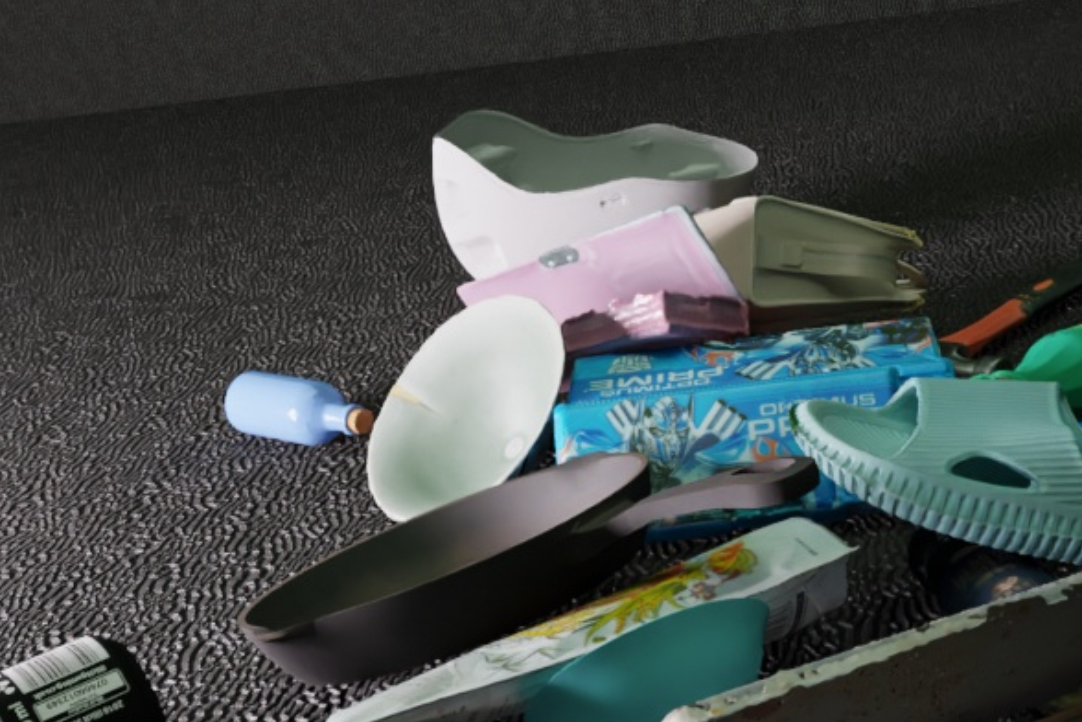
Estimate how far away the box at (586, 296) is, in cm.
118.7
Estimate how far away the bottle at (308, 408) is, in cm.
124.7
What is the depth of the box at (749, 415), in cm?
103.8
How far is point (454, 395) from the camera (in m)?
1.091
